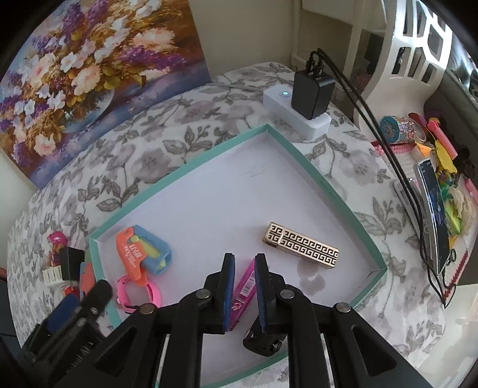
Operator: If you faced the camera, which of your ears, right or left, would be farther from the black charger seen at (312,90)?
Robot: right
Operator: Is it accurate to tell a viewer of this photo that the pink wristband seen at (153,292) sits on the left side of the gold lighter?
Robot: yes
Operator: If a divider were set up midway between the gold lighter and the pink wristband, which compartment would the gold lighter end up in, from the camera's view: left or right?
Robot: right
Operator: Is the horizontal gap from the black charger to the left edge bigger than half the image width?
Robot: yes
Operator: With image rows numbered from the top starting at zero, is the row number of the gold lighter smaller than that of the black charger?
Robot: no
